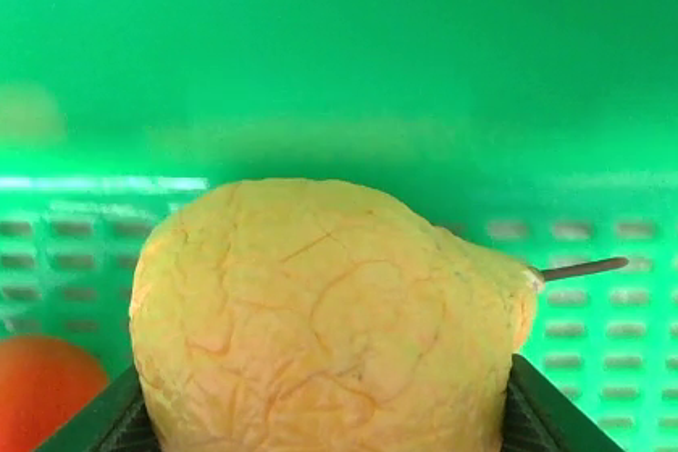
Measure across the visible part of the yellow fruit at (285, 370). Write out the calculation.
Real size ≈ 5.1 cm
Edge pixels: (131, 331), (500, 425)
Size in pixels = √((500 - 131)² + (425 - 331)²) = 381 px
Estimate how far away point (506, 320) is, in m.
0.086
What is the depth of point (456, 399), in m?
0.077
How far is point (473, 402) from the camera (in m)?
0.080
